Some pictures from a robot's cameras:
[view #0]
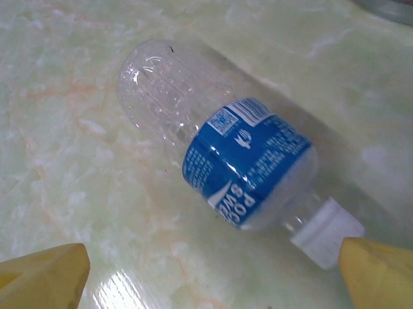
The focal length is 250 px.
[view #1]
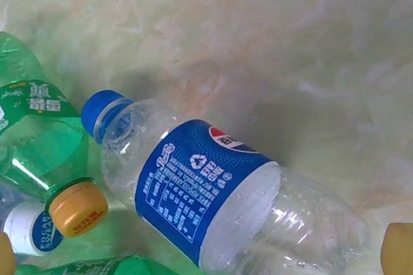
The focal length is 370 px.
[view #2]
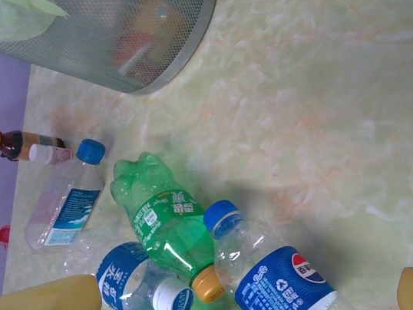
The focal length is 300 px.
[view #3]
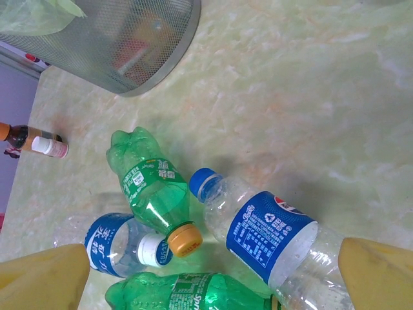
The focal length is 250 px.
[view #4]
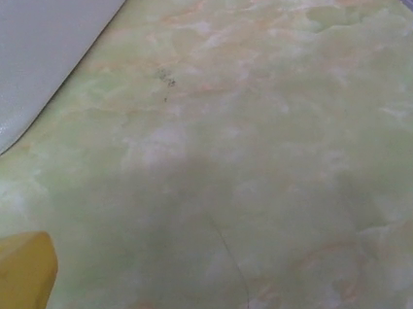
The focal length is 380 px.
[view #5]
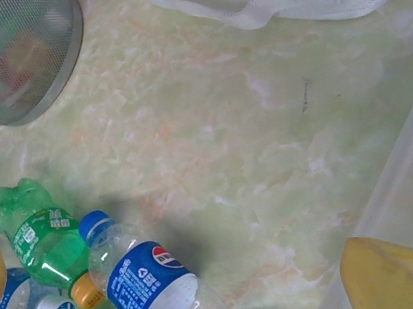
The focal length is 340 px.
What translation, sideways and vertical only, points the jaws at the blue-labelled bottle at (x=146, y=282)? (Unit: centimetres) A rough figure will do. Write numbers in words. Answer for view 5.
left: two centimetres and down: twelve centimetres

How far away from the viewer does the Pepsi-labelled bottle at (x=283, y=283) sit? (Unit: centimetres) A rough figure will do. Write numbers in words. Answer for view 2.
eighteen centimetres

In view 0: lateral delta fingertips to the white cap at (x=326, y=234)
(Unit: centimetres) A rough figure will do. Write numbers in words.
right: five centimetres

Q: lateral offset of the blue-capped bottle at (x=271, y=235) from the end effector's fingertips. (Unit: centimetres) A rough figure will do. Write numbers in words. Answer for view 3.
right: four centimetres

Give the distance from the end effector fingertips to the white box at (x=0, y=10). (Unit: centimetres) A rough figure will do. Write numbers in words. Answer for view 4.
fifteen centimetres

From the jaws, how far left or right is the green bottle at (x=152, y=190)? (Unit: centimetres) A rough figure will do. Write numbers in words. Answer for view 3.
left: five centimetres

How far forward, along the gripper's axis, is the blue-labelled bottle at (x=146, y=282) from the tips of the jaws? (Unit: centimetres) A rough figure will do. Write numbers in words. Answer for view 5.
ten centimetres

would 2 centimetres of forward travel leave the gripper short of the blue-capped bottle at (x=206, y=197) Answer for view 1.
yep

